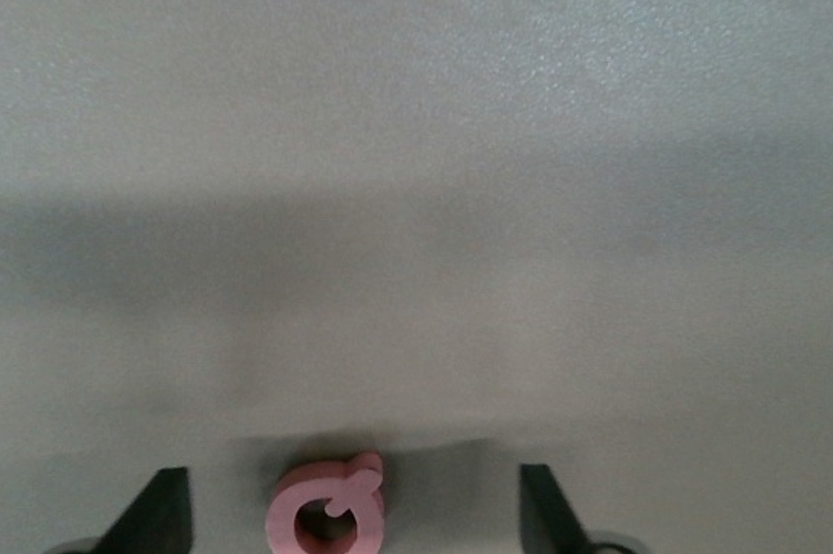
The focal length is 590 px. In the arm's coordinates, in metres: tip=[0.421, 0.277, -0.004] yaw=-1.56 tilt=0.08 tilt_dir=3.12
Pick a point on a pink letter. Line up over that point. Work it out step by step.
Pink letter: pixel (326, 519)
Going straight down, the gripper lands at: (354, 479)
Gap right in the picture ~ -0.008 m
Gap up in the picture ~ -0.015 m
Picture right, in the arm's axes = (cos(yaw), sin(yaw)) = (cos(-1.56), sin(-1.56)) = (0.011, -1.000)
Picture up, in the arm's axes = (-sin(yaw), cos(yaw)) = (1.000, 0.011)
Move = gap right * picture right + gap up * picture up = -0.008 * (0.011, -1.000) + (-0.015) * (1.000, 0.011) = (-0.015, 0.008) m
Goal = tip + move = (0.421, 0.277) + (-0.015, 0.008) = (0.406, 0.285) m
Distance to move = sqrt((-0.015)**2 + 0.008**2) = 0.017 m
Lined up to begin with (within 0.02 m)? 0.017 < 0.02, so yes
